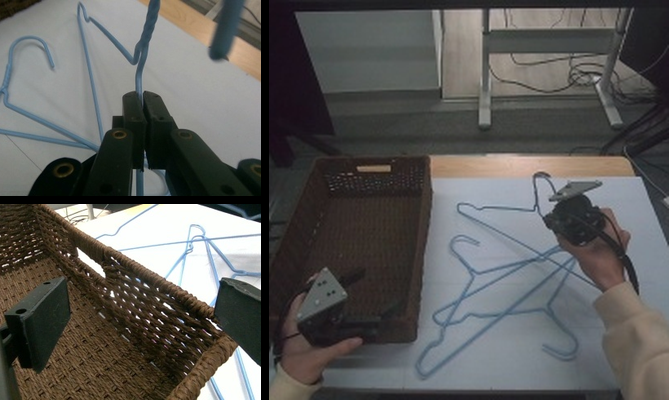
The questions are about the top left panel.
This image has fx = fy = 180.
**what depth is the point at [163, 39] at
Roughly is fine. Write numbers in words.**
thirty centimetres

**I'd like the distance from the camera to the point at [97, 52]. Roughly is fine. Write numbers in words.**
twenty-six centimetres

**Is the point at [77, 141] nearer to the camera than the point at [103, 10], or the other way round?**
the point at [77, 141]

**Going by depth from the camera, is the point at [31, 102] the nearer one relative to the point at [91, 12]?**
yes

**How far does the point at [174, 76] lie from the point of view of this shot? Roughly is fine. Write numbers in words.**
twenty-seven centimetres

